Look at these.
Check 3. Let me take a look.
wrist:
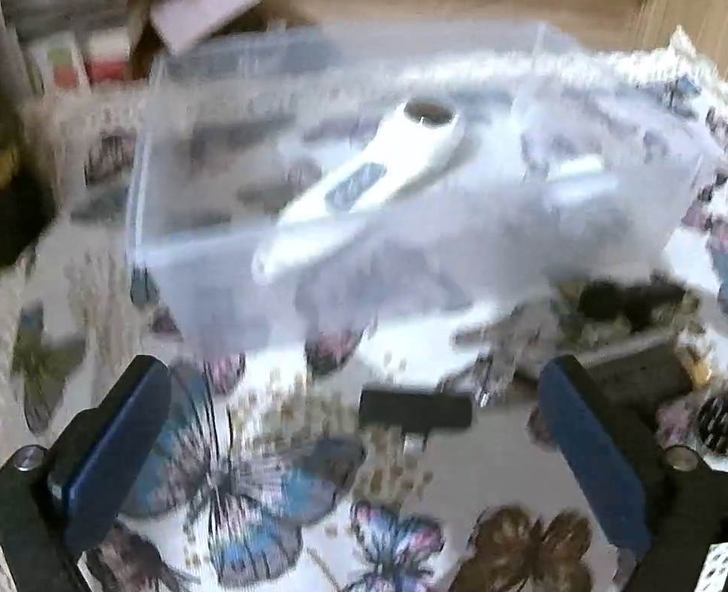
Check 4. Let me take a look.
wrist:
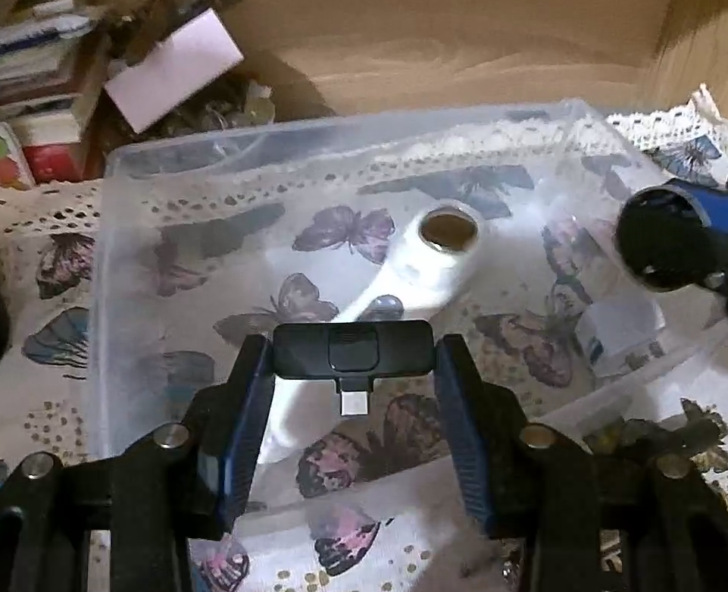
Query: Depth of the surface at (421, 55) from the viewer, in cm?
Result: around 32.1cm
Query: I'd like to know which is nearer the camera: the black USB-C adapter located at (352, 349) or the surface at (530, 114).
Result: the black USB-C adapter located at (352, 349)
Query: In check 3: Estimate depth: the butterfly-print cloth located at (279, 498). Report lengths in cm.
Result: around 15.5cm
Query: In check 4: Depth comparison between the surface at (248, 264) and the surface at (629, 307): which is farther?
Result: the surface at (248, 264)
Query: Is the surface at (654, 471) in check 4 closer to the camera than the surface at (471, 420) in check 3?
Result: yep
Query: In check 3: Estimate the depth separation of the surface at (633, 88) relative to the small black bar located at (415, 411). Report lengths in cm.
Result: around 3.1cm
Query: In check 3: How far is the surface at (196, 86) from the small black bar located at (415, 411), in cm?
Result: around 21.9cm
